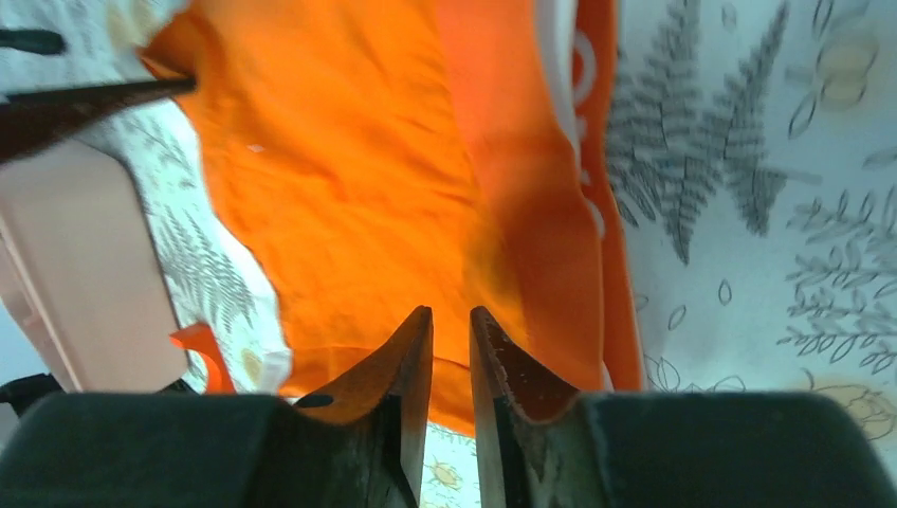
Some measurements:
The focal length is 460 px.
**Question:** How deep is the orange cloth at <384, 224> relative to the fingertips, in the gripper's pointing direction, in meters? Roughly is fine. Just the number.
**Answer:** 0.04

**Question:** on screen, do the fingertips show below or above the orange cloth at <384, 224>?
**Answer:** below

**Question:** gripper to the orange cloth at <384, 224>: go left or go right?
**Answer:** left

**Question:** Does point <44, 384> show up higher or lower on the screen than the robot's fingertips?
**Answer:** lower

